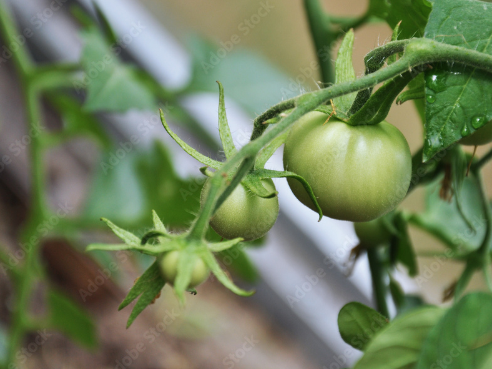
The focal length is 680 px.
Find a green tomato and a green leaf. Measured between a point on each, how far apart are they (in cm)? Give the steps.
Green tomato: at (349, 167), depth ≈ 21.2 cm
Green leaf: at (474, 85), depth ≈ 21.1 cm
Offset in the image plane ≈ 4.6 cm
Depth offset = 21.2 − 21.1 = 0.1 cm
Total distance = √(offset in the image plane² + depth offset²) = √(4.6² + 0.1²) = 4.6 cm
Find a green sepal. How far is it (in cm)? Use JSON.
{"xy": [344, 74], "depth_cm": 22.6}
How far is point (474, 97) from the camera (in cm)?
21.1
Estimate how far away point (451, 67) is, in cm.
21.3
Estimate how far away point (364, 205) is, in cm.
21.2
